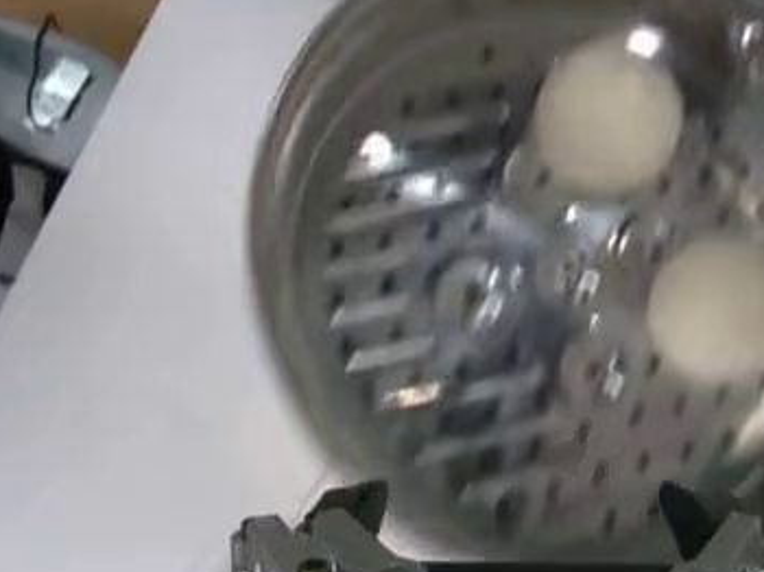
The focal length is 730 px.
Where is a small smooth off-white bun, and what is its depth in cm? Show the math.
Position in the image: (725, 315)
Edges: (701, 239), (747, 375)
Size in the image = sqrt((747 - 701)**2 + (375 - 239)**2) = 144 px
True size ~ 6.9 cm
Depth = focal length * true size / size in the image = 730 * 6.9 / 144 = 35.0 cm
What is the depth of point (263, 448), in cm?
47.0
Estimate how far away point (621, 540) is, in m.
0.353
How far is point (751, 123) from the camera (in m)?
0.392
